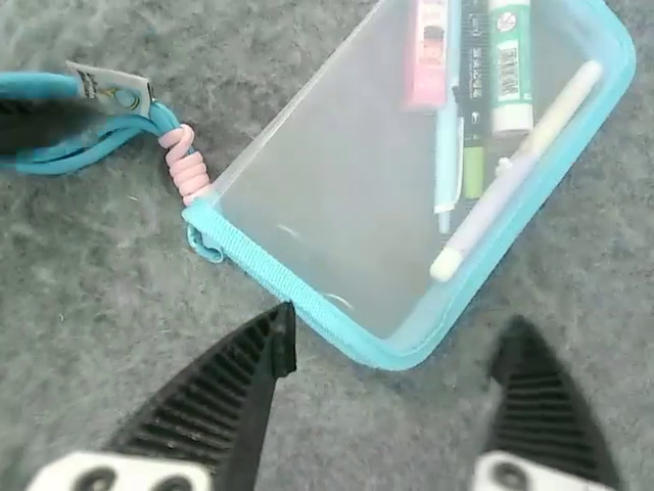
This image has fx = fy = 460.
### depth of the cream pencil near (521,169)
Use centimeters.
The depth is 23.6 cm.

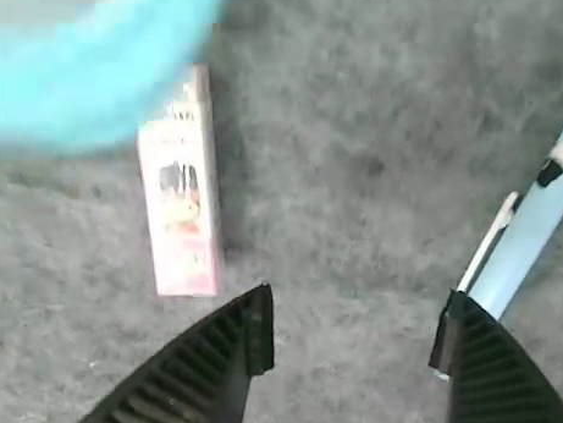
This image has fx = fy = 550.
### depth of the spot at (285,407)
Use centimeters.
The depth is 18.2 cm.

